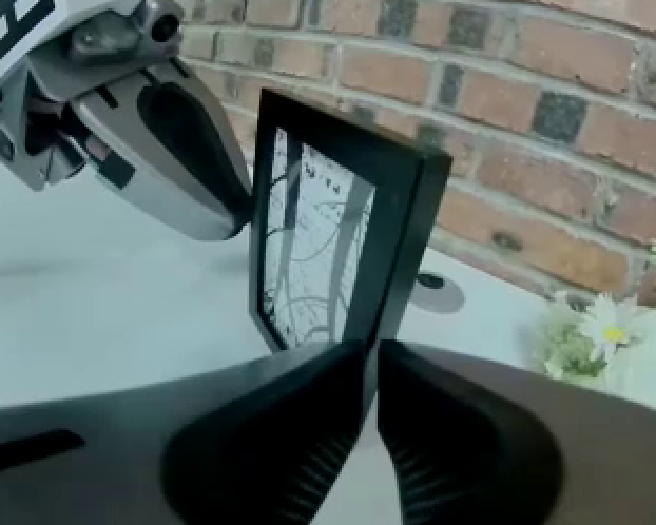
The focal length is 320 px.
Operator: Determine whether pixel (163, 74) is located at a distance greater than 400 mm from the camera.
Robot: no
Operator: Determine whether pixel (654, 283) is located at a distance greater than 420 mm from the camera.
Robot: no
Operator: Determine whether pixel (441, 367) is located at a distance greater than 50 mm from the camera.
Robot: yes
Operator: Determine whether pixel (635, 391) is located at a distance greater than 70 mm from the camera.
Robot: yes
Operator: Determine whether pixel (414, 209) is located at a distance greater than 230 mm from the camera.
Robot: no
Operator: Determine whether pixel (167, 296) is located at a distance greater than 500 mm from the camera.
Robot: no
